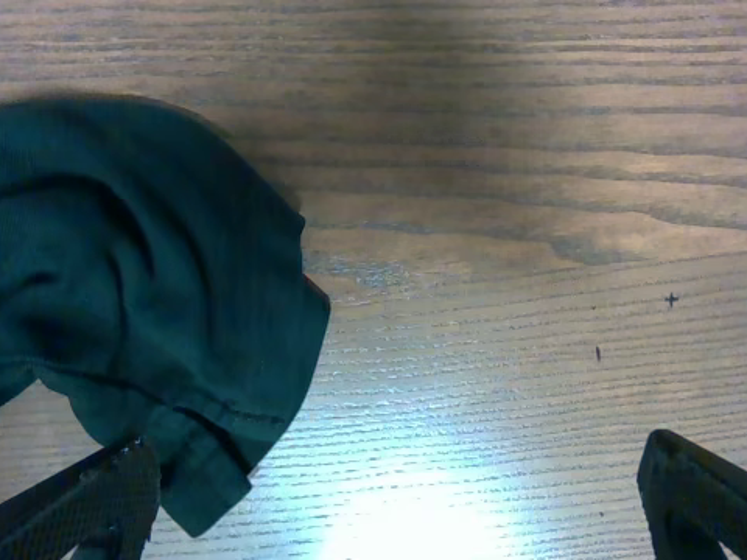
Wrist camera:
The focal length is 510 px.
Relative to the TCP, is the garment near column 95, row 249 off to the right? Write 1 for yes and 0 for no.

0

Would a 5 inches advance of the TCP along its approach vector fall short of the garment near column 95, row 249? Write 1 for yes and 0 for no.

0

